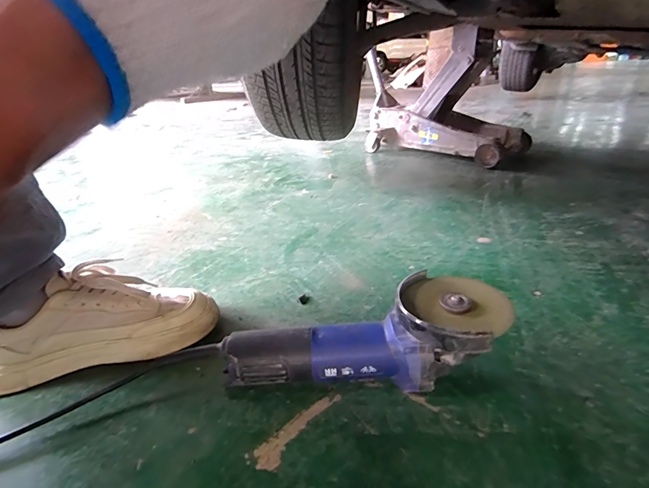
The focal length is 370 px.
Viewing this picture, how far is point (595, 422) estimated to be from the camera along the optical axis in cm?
34.0

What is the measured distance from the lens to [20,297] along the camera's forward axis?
361 millimetres

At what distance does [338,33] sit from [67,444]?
26.23 inches

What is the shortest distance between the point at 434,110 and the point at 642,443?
117.0cm

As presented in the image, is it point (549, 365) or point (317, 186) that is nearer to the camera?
point (549, 365)

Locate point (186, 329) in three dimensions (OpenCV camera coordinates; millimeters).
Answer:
(-168, 104, 449)

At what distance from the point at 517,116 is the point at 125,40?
277.0 centimetres

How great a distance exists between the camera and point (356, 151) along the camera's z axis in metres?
1.483

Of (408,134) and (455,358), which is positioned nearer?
(455,358)

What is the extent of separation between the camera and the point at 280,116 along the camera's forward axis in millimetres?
766

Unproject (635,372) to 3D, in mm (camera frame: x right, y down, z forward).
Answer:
(328, 135, 388)

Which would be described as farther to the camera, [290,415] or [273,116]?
[273,116]

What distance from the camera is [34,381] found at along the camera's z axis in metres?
0.407

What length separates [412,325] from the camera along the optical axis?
13.01 inches

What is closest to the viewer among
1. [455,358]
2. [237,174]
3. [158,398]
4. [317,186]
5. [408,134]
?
[455,358]

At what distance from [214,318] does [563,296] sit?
0.480 metres

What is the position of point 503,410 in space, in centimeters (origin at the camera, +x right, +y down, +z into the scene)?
(17.2, 16.0, 35.4)

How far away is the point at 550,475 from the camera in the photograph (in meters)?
0.297

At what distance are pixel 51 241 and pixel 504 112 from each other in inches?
109.76

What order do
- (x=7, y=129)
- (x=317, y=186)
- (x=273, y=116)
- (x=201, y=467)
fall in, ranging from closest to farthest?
(x=7, y=129), (x=201, y=467), (x=273, y=116), (x=317, y=186)

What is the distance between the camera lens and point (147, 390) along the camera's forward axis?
1.311 ft

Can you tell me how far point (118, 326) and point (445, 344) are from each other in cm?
35.7

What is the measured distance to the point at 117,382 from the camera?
40.9cm
